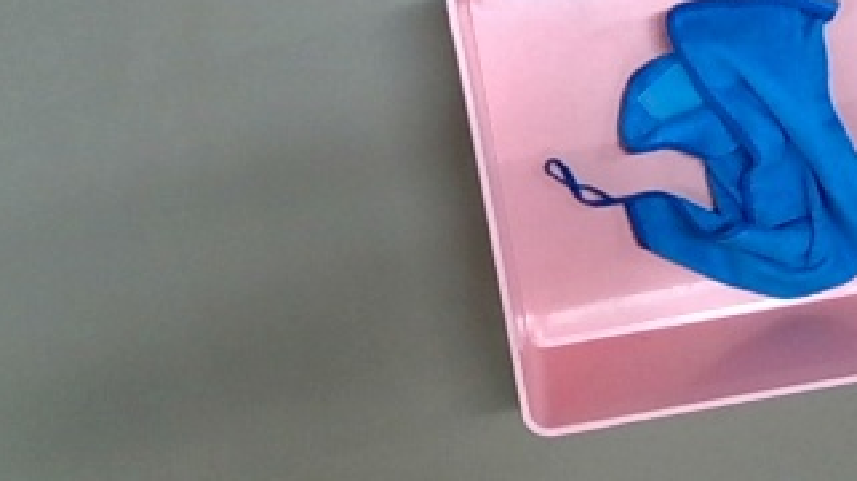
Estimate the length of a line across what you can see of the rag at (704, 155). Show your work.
Actual span ≈ 16.2 cm
Opposite edges: (677, 6), (728, 284)
Apparent span = √((728 - 677)² + (284 - 6)²) = 283 px
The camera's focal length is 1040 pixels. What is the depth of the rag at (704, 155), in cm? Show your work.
Distance from the camera = focal length · actual span / apparent span = 1040 · 16.2 / 283 = 59.5 cm
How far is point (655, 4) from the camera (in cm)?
58.5
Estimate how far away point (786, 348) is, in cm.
57.1
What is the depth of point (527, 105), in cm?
59.8
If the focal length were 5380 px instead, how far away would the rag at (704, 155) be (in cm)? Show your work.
Distance from the camera = focal length · actual span / apparent span = 5380 · 16.2 / 283 = 308.0 cm
